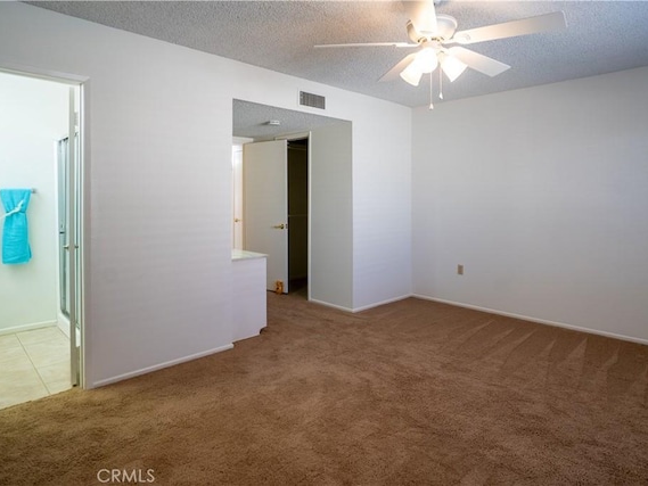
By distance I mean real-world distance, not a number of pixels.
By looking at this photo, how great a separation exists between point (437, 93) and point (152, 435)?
3971mm

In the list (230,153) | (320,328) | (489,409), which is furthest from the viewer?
(320,328)

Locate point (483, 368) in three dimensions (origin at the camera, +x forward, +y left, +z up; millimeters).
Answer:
(3135, -1180, -927)

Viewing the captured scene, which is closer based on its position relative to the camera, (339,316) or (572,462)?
(572,462)

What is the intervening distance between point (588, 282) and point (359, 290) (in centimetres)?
221

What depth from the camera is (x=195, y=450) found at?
211cm

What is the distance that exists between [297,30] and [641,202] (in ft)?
10.5

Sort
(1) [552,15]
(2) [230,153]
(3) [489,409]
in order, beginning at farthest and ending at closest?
(2) [230,153] > (3) [489,409] > (1) [552,15]

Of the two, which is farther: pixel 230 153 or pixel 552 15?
pixel 230 153

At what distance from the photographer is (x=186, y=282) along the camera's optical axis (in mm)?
3212

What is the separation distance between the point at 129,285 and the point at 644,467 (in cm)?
308

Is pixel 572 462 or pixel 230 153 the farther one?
pixel 230 153

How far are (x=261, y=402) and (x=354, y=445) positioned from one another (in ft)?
2.31

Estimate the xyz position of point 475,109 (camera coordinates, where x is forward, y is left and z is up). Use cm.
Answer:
(463, -166, 146)

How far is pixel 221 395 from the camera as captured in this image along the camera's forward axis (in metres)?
2.69

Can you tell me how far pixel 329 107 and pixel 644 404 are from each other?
11.3 ft

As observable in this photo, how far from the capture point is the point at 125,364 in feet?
9.62

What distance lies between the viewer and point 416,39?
2.40 meters

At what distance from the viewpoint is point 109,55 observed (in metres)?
2.77

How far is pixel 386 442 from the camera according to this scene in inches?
85.9

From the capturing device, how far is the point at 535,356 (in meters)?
3.36

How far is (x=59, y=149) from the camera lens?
3.95 metres

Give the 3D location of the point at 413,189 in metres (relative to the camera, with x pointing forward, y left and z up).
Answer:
(5.25, -1.12, 0.66)
